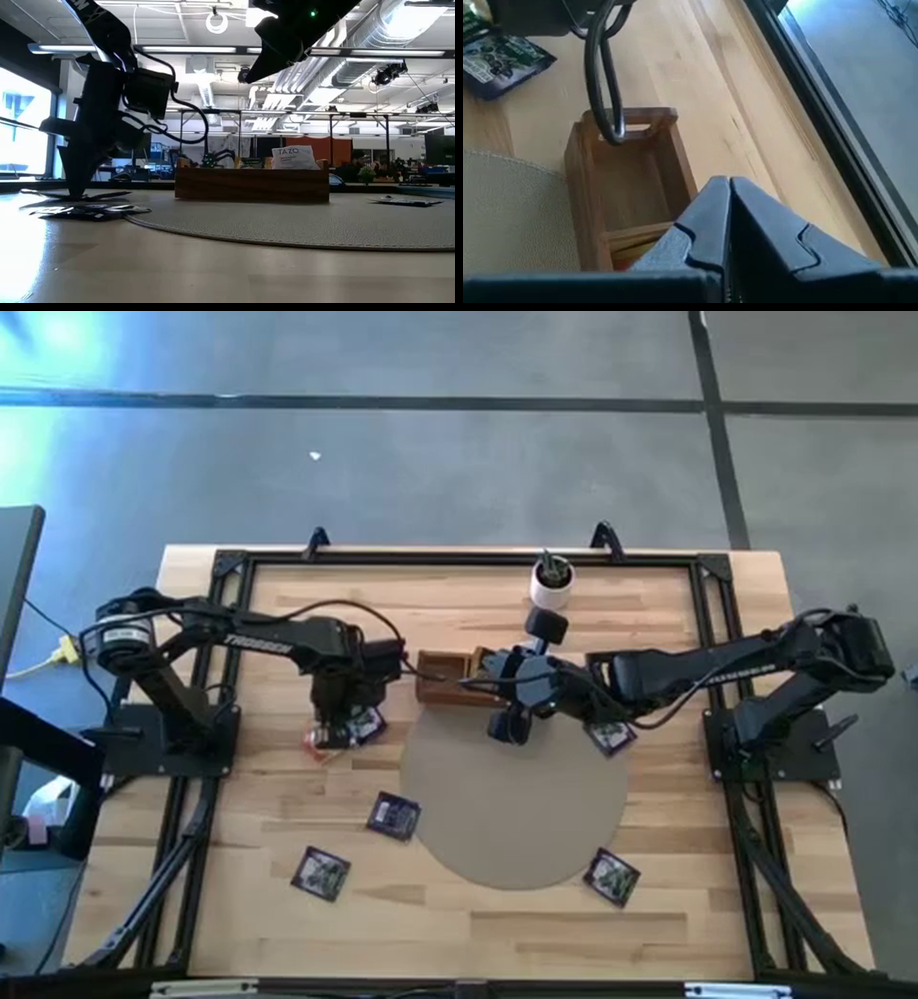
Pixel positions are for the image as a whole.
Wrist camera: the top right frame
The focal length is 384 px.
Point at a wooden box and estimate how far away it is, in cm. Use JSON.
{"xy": [622, 178], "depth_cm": 30.3}
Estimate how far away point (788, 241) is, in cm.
6.7
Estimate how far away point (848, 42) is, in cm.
228.5
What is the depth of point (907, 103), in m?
2.181
